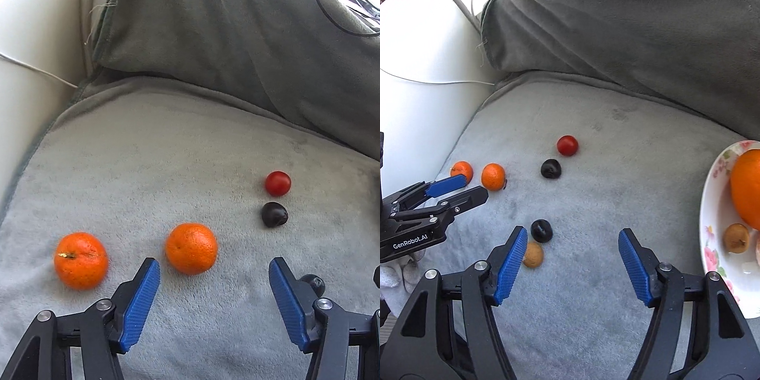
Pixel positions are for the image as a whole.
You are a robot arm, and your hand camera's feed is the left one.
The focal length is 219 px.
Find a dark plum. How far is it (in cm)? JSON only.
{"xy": [274, 214], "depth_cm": 18.5}
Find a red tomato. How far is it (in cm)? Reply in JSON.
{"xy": [278, 183], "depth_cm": 20.0}
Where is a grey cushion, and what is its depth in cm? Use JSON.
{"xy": [255, 40], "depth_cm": 18.2}
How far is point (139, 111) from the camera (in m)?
0.226
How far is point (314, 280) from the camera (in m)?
0.159
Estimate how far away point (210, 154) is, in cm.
21.7
